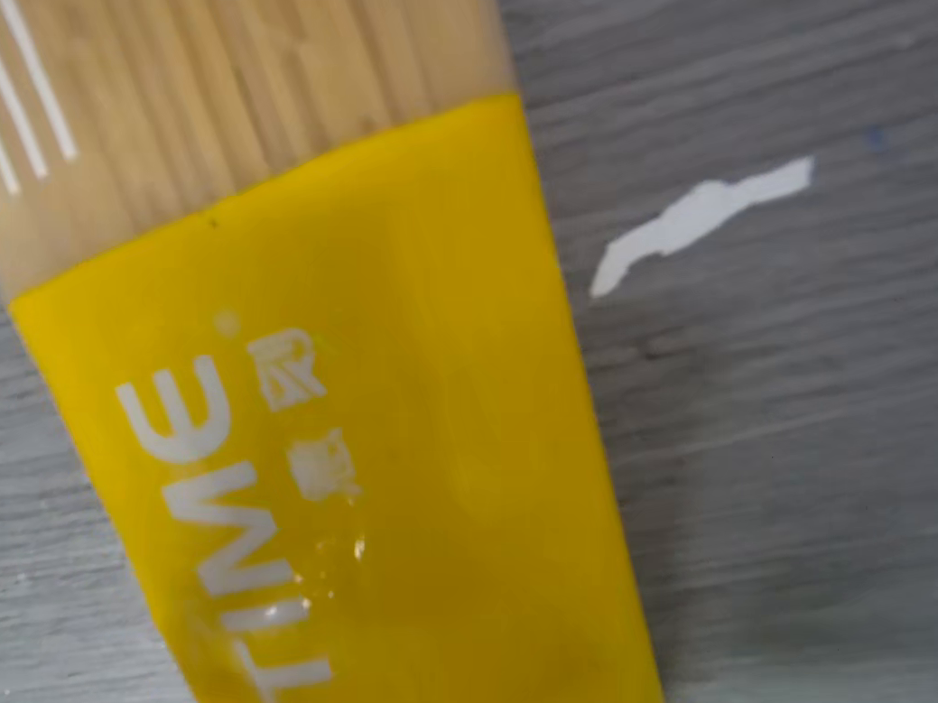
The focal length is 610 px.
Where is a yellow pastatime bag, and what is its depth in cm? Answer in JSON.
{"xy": [313, 364], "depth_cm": 7.6}
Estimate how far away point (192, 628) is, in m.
0.09
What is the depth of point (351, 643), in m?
0.09
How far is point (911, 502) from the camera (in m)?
0.10
